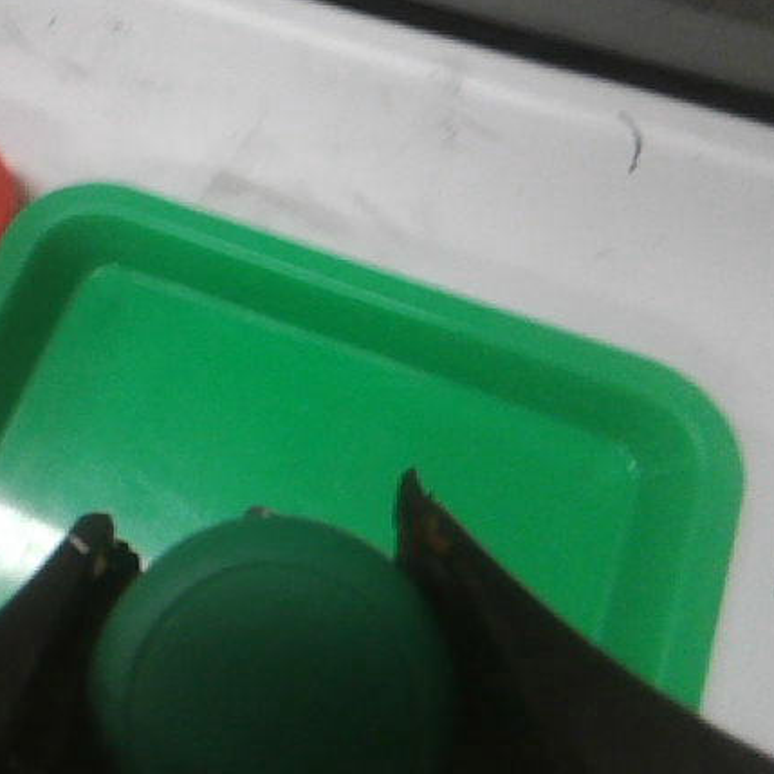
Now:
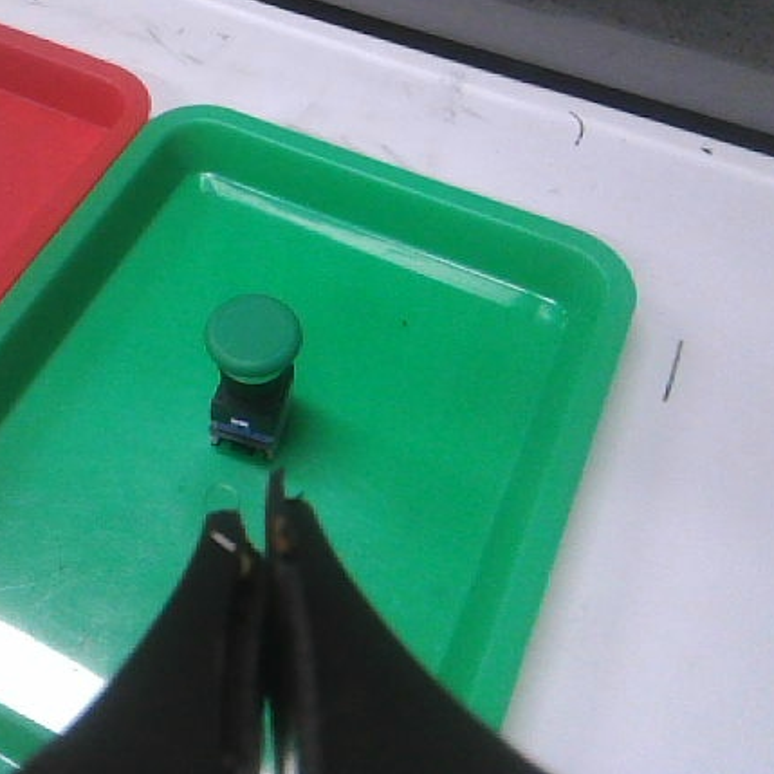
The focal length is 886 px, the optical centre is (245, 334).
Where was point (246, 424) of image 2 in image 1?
hidden
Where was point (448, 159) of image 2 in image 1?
[451, 211]
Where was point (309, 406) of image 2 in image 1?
hidden
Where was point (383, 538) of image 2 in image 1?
out of view
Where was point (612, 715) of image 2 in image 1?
out of view
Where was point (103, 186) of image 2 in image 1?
out of view
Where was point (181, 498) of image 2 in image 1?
out of view
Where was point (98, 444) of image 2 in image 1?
out of view
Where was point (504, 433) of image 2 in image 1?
hidden
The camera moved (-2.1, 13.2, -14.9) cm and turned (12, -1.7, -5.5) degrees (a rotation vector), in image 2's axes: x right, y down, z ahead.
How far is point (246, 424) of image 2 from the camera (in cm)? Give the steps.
Same point in image 1: hidden, so can't triangulate
Estimated depth ≈ 37.2 cm
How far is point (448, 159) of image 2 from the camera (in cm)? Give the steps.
Same point in image 1: (451, 211)
Lens distortion: small
With the camera's turn undone = (451, 211) rotated by (-12, 1.7, 5.5) degrees = (480, 419)
Shift in y = 419 − 159 = 260 px
Pixels from centre = 419 − 334 = 85 px
Depth = (focal length × move down − pixels from centre × move ahead) / shift = (886 × 13.2 − 85 × (-14.9)) / 260 = (11695.2 − (-1266.5)) / 260 = 12961.7 / 260 = 49.9 cm
